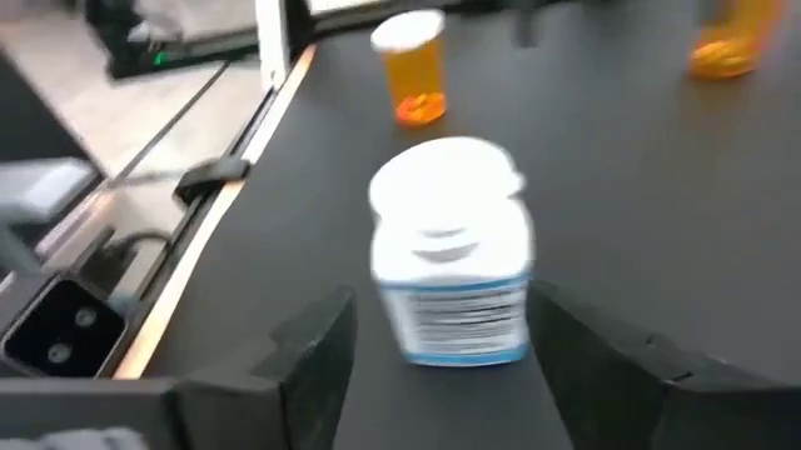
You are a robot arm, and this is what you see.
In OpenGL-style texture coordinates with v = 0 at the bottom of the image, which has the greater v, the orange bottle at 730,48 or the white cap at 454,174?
the orange bottle
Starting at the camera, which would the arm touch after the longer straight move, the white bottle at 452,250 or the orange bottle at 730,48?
the orange bottle
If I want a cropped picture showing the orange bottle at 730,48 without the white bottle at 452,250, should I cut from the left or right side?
left
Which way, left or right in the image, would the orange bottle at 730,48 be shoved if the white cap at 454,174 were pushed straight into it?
right
